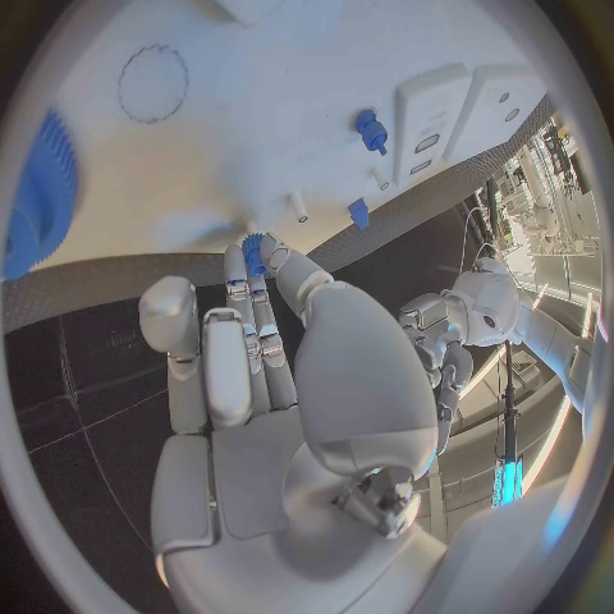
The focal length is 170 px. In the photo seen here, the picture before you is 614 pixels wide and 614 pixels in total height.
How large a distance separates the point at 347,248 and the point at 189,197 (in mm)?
363

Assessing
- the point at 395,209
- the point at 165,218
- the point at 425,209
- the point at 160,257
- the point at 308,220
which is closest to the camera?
the point at 165,218

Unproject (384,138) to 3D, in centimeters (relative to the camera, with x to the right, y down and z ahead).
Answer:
(4.6, -7.5, 7.2)

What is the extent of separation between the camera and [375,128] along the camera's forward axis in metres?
0.069

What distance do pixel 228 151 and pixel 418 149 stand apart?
0.140 metres

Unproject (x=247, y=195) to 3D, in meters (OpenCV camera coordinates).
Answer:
(-0.034, -0.057, 0.098)

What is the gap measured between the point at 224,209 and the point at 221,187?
0.019 metres

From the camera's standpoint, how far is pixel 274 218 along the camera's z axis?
141 mm

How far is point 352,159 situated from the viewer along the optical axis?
10.4cm

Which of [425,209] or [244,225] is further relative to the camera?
[425,209]

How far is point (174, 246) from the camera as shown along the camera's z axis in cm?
10.2

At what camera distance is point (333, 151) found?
0.092 metres

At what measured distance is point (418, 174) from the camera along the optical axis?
0.468 feet

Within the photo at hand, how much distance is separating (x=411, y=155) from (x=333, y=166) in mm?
71

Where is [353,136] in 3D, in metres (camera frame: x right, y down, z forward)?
(0.032, -0.084, 0.084)

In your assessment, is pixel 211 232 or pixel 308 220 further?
pixel 308 220

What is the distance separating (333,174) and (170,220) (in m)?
0.115

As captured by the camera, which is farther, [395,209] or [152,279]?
[395,209]

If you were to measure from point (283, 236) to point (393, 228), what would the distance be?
34.4cm

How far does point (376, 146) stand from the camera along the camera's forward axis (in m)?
0.074

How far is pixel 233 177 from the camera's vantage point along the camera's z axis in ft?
0.260

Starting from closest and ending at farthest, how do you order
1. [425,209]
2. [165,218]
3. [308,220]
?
[165,218] → [308,220] → [425,209]

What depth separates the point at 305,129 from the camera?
0.229ft
